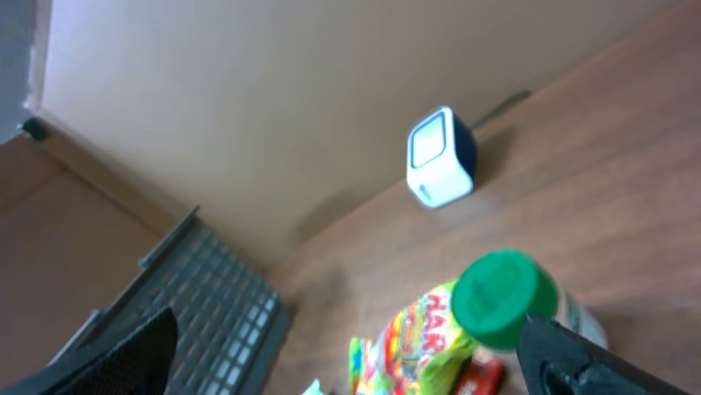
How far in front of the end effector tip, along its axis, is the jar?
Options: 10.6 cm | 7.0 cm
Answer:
10.6 cm
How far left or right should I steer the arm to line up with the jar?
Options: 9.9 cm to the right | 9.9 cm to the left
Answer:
9.9 cm to the right
